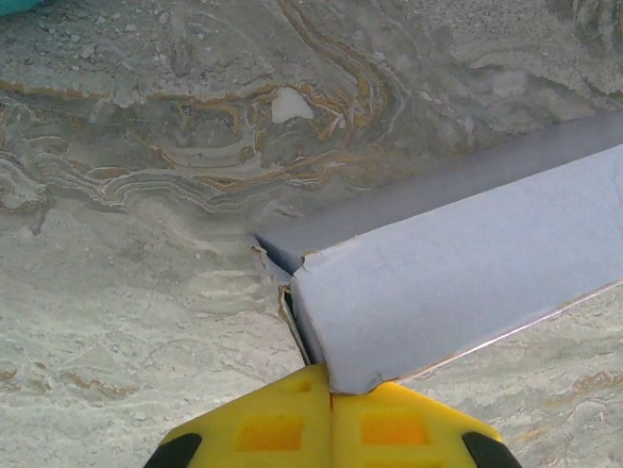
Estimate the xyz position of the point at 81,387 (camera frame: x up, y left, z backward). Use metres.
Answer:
(-0.075, 0.112, -0.204)

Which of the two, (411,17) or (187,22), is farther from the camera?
(411,17)

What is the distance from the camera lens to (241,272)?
21.7cm

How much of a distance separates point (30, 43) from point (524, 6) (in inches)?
10.32

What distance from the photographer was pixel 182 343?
0.699 feet

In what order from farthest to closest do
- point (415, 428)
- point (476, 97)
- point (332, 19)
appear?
1. point (476, 97)
2. point (332, 19)
3. point (415, 428)

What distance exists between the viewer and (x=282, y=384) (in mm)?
80

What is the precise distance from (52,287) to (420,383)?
202 mm

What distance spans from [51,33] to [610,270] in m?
0.234

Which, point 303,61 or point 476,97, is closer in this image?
point 303,61

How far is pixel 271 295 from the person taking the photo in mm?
221

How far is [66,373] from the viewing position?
0.202 m

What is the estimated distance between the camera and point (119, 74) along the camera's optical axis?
197 millimetres

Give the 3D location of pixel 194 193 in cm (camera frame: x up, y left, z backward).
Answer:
(2.0, 5.8, -20.9)

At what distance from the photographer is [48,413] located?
20.2 cm

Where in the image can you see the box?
(477, 266)

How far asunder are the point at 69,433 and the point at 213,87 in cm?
18.3

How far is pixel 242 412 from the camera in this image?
0.071 m
